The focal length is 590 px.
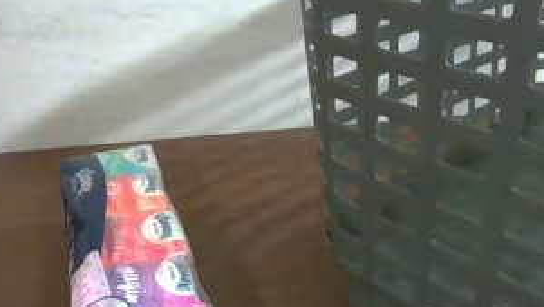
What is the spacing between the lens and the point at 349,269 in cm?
34.9

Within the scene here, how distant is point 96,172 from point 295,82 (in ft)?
0.885

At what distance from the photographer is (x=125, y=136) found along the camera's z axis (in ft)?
2.039

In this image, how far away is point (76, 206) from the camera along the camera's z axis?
0.392 meters

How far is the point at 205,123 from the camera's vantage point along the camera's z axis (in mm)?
632

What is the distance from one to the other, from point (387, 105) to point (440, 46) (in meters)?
0.042

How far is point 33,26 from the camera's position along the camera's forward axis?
21.90 inches

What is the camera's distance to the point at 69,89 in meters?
0.589

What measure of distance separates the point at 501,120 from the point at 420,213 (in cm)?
7.1

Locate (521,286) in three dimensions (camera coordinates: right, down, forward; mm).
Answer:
(111, 59, 254)

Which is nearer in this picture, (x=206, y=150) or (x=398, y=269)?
(x=398, y=269)

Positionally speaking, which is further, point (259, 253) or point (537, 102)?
point (259, 253)

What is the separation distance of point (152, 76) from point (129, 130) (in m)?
0.064

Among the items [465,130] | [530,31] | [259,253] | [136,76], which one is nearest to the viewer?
[530,31]

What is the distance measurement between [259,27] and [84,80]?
0.180 metres

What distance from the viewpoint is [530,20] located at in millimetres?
202

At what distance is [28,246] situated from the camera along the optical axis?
0.453 meters

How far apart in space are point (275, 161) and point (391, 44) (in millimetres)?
333

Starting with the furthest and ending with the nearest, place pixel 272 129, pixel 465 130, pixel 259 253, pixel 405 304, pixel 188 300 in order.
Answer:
pixel 272 129
pixel 259 253
pixel 405 304
pixel 188 300
pixel 465 130

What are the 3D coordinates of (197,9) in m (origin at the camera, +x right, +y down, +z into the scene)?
(-0.071, -0.137, 0.578)

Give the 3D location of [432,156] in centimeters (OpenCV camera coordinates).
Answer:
(7.2, 0.1, 26.2)

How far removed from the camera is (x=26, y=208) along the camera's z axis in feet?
1.656
